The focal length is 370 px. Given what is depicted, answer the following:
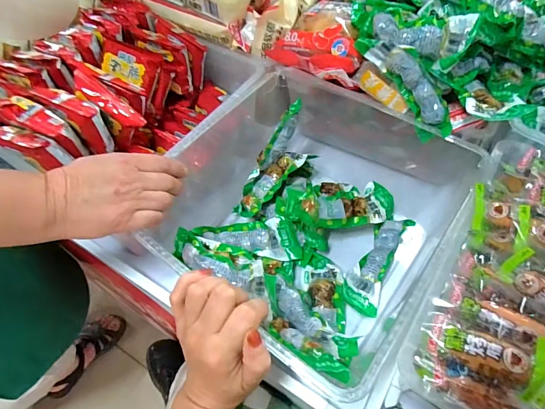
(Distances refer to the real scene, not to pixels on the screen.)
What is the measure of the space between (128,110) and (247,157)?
17.9 centimetres

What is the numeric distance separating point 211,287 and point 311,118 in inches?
13.93

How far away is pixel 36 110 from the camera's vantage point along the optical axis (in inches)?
16.63

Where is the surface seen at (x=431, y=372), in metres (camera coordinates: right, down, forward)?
(0.120, 0.127, 0.275)

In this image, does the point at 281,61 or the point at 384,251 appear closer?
the point at 384,251

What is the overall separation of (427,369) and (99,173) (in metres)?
0.324

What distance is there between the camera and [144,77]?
19.43 inches

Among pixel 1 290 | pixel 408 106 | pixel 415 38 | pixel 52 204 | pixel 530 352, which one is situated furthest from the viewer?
pixel 1 290

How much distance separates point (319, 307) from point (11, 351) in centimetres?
51.5

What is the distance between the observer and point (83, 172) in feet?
1.135

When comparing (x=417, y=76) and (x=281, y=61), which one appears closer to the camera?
(x=417, y=76)

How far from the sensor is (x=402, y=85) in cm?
40.8

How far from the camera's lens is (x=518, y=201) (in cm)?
34.0

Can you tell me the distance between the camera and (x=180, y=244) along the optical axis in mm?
450

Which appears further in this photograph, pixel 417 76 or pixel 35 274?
pixel 35 274

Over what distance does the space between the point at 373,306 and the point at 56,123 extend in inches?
16.16

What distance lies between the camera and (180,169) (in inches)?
15.66

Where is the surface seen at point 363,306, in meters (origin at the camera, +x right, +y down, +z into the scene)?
(0.105, 0.118, 0.424)

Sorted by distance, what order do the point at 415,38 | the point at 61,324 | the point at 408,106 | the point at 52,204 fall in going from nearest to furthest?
the point at 52,204 → the point at 415,38 → the point at 408,106 → the point at 61,324

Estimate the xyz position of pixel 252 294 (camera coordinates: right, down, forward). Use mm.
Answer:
(-23, 106, 436)

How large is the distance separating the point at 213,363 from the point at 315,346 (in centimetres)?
10.4

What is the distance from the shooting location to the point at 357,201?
47.4 cm

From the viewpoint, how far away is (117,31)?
0.509 m
